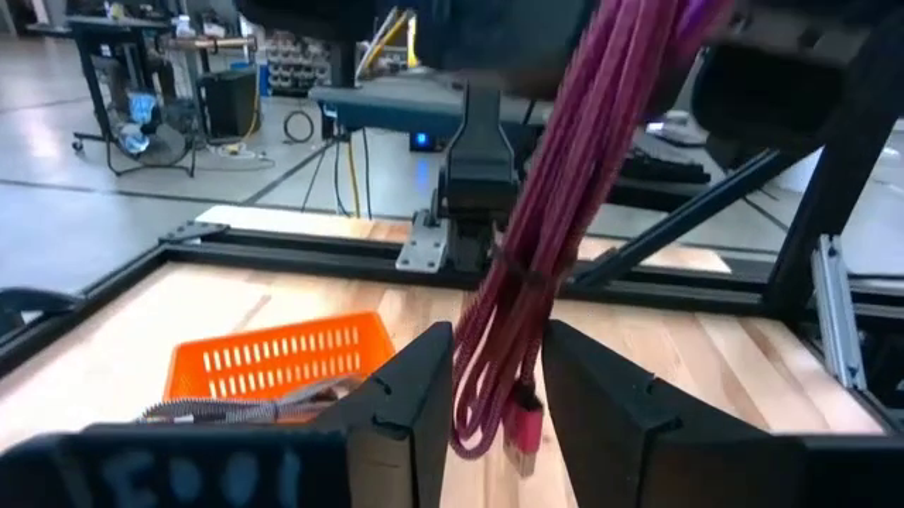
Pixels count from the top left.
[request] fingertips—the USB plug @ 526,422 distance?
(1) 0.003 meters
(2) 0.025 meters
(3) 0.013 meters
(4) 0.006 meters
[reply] 2
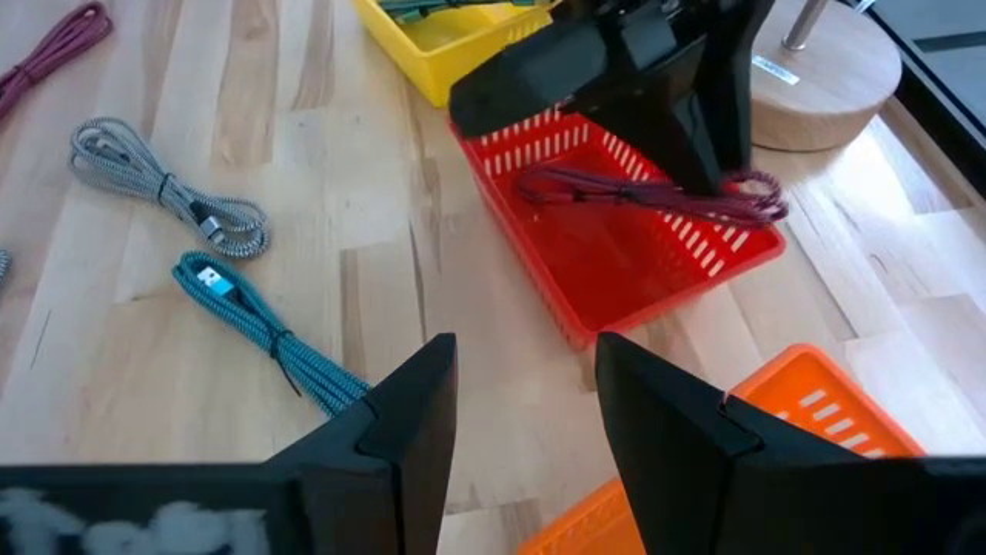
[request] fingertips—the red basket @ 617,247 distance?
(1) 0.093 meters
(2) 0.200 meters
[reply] 2
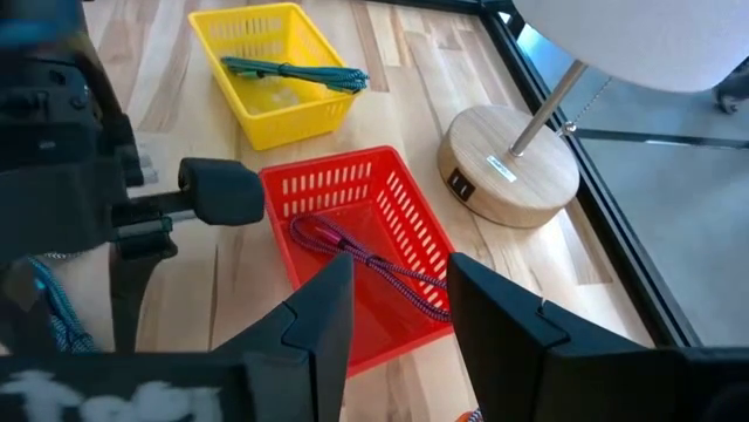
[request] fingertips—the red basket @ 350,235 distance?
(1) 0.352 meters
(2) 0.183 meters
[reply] 2
